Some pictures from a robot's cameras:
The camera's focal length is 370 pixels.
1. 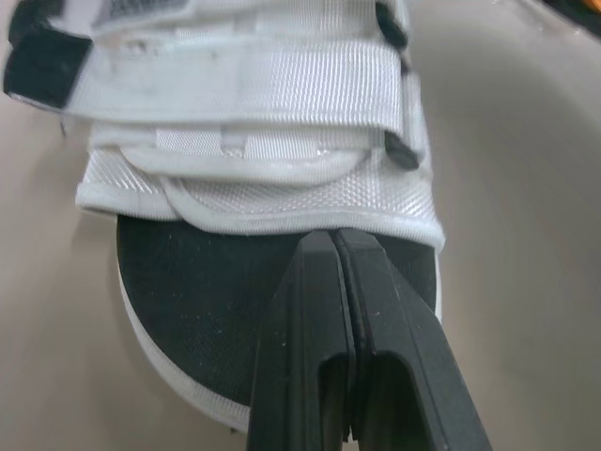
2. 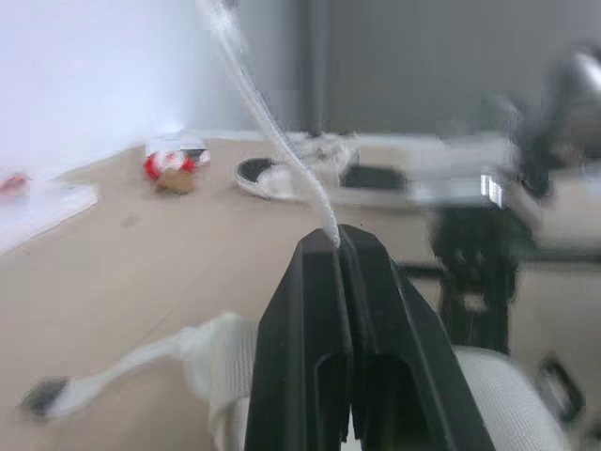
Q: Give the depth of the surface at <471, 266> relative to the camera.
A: 0.190 meters
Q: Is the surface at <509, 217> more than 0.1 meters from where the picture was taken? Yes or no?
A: yes
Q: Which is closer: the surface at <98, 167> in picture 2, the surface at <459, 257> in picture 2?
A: the surface at <459, 257> in picture 2
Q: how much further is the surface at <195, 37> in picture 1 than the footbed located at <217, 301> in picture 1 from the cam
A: 0.025 meters
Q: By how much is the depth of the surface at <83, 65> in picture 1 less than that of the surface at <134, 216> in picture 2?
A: 0.313 meters
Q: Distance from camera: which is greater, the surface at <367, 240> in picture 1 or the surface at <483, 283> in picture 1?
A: the surface at <483, 283> in picture 1
